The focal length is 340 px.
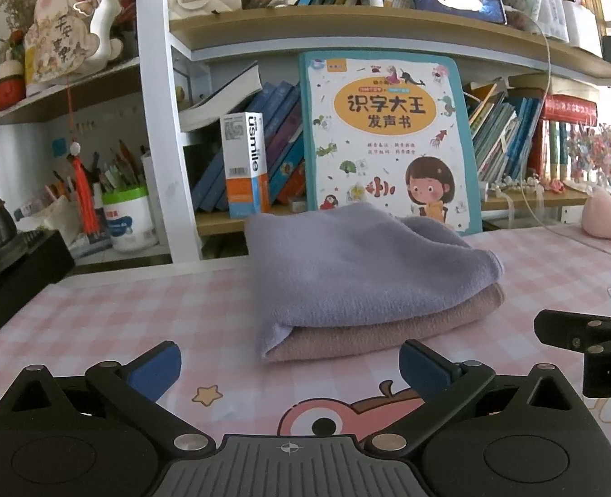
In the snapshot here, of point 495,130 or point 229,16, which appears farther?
point 495,130

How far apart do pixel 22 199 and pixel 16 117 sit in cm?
18.1

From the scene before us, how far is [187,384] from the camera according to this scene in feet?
0.70

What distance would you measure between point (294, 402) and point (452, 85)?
481 millimetres

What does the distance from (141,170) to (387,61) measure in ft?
1.59

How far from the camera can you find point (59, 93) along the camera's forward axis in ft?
1.38

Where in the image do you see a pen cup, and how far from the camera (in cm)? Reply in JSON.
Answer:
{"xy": [127, 220], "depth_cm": 47.8}

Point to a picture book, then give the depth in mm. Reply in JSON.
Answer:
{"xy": [386, 139], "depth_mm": 439}

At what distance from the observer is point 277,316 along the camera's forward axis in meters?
0.21

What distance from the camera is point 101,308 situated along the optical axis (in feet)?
1.07

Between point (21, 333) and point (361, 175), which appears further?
point (361, 175)

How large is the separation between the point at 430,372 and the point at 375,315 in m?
0.11

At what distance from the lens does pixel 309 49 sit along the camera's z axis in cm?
49.1

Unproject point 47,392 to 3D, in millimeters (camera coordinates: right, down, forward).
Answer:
(-66, 36, 62)

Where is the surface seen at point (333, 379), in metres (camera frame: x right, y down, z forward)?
(0.019, 0.087, 0.213)

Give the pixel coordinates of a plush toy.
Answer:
[607,220]

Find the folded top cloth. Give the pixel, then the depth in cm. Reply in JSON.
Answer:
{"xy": [362, 265], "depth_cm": 25.9}

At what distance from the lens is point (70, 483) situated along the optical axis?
0.04 metres

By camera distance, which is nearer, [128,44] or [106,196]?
[128,44]

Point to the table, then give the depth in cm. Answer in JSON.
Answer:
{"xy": [145, 311], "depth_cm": 31.8}

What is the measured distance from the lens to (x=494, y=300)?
246 mm

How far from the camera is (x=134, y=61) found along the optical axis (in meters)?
0.41
